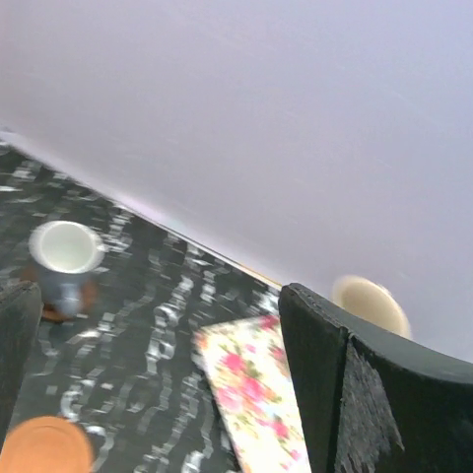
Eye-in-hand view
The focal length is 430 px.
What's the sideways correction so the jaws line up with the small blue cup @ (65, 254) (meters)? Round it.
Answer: Should be 0.11 meters left.
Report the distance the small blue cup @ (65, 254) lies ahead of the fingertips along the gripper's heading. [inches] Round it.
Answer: Approximately 8 inches.
